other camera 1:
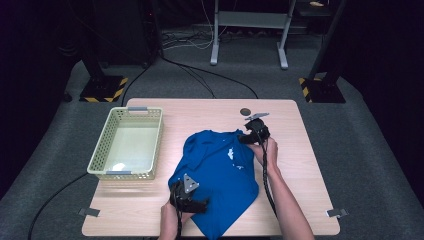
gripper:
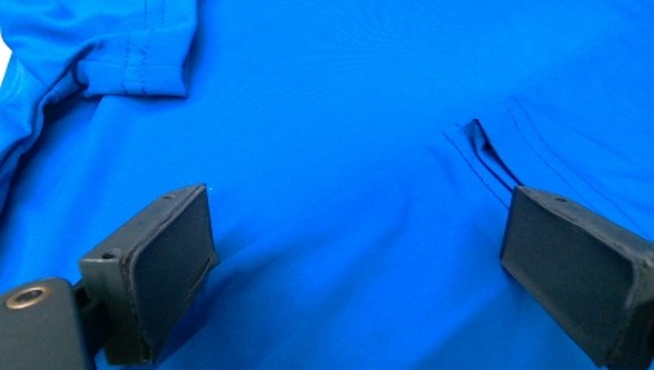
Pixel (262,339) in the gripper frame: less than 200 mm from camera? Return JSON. {"result": true}
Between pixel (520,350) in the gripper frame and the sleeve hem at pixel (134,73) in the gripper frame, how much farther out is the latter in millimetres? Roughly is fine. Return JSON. {"result_mm": 53}
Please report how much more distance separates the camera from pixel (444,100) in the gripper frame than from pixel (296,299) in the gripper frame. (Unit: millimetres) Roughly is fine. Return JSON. {"result_mm": 60}
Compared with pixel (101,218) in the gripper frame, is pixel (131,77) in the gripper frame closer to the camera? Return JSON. {"result": false}
